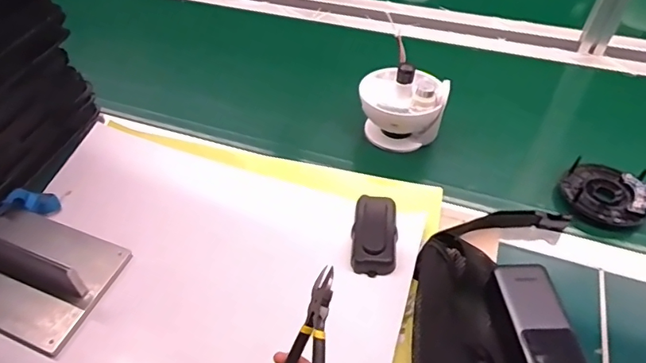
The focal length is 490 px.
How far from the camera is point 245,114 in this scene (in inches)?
34.86

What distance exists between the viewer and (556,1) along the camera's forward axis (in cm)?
138.3

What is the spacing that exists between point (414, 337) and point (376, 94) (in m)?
0.332

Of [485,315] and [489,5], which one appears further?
[489,5]

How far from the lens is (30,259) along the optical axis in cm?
50.0

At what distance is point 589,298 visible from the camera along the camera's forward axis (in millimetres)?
565

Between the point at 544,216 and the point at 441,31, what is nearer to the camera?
the point at 544,216

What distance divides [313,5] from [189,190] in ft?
1.843

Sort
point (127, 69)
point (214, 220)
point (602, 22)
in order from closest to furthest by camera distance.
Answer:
point (214, 220), point (127, 69), point (602, 22)

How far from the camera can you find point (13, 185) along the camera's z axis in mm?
619

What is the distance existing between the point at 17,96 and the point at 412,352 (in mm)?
558

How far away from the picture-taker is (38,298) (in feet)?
1.709

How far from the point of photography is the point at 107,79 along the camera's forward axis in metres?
0.730

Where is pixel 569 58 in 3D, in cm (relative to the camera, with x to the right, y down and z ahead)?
(43.6, -22.0, 91.9)

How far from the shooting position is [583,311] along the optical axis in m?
0.552

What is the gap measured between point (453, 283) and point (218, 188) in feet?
1.032

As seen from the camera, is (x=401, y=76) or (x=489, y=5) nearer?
(x=401, y=76)

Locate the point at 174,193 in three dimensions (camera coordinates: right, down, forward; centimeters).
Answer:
(-19.9, 1.6, 63.2)

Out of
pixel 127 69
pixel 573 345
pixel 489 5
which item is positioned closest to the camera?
pixel 573 345

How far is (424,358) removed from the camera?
0.481 m

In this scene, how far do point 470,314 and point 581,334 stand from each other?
0.387 ft

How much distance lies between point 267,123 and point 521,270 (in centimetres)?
52.1

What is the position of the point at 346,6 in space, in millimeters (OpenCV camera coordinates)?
(47, -365, 1025)
